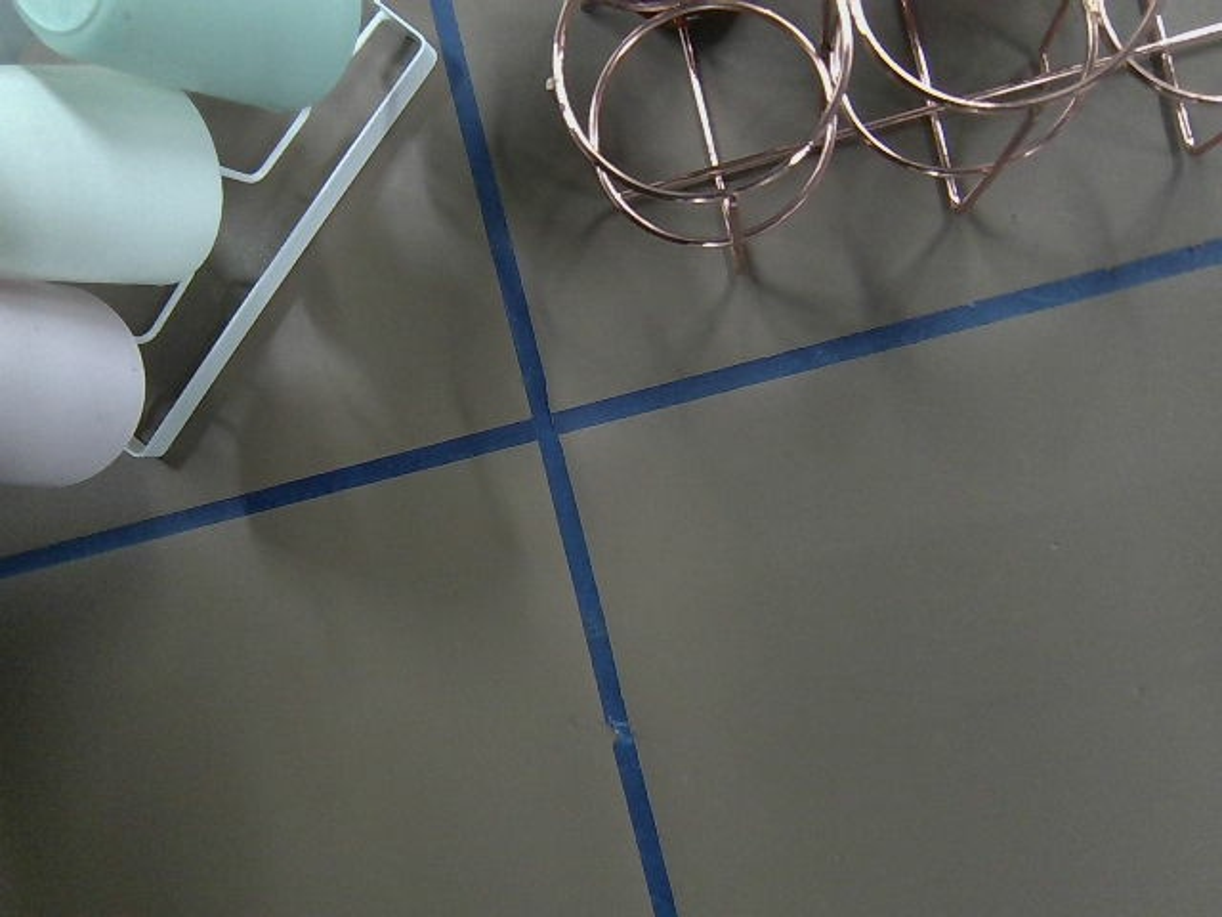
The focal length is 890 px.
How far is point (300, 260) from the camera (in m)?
0.405
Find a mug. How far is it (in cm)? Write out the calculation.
Position in the image: (256, 52)
Opposite edges: (62, 55), (352, 55)
Size in pixels = 352 − 62 = 290 px
Actual size ≈ 8.8 cm
Depth = focal length × actual size / size in pixels = 890 × 8.8 / 290 = 27.0 cm
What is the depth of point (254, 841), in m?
0.415
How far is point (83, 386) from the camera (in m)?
0.303
